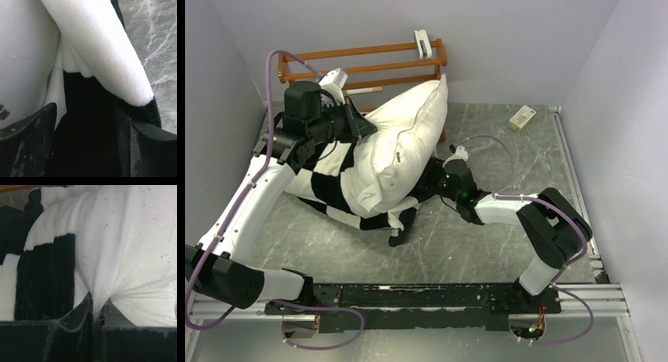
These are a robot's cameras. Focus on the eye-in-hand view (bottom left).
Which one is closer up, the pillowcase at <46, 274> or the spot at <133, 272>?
The spot at <133, 272>.
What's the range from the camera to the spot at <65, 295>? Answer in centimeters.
16.7 centimeters.
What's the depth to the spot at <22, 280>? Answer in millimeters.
188 millimeters.
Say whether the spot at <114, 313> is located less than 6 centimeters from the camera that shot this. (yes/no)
No.
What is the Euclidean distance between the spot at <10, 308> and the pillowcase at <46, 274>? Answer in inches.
2.1 inches.
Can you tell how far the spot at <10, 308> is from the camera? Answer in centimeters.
18.0 centimeters.
